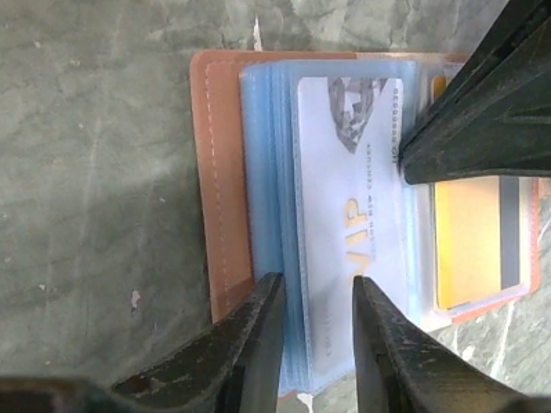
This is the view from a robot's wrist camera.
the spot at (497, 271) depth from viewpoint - 0.212 m
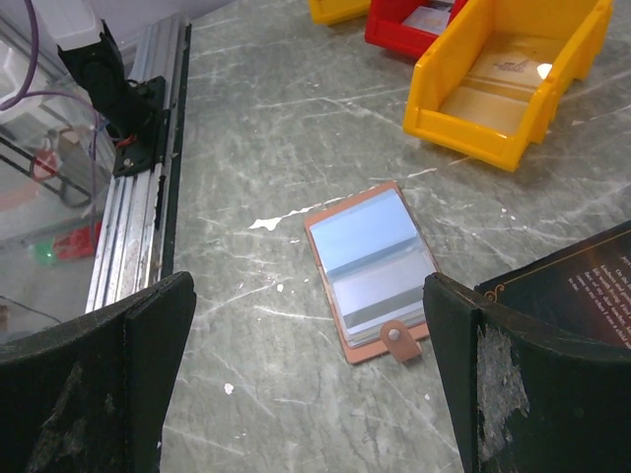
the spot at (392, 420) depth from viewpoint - 0.305 m
